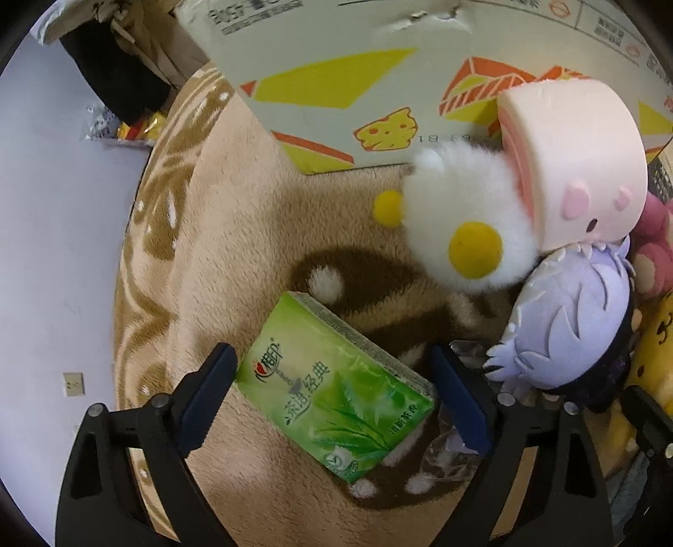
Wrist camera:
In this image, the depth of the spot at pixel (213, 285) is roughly fifteen centimetres.
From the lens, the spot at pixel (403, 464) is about eleven centimetres away.
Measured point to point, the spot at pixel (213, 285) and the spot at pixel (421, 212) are thirteen centimetres apart.
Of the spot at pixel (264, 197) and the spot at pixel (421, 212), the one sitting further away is the spot at pixel (264, 197).
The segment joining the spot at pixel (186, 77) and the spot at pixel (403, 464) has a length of one hundred five centimetres.
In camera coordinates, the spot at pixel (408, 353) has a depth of eleven centimetres.
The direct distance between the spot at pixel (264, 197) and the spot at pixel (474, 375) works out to fourteen centimetres.
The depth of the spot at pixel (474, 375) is eight centimetres.
